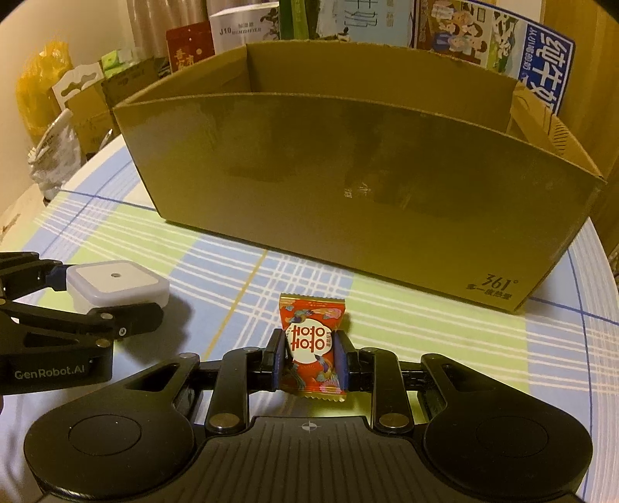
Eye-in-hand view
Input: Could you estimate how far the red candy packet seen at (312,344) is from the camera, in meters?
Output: 0.132 m
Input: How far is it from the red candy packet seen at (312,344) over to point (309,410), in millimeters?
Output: 51 mm
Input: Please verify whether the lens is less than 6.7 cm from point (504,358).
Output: no
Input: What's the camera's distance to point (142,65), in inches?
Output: 34.1 in
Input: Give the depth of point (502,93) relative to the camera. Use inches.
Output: 8.4 in
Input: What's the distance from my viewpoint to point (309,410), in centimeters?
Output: 15.3 cm
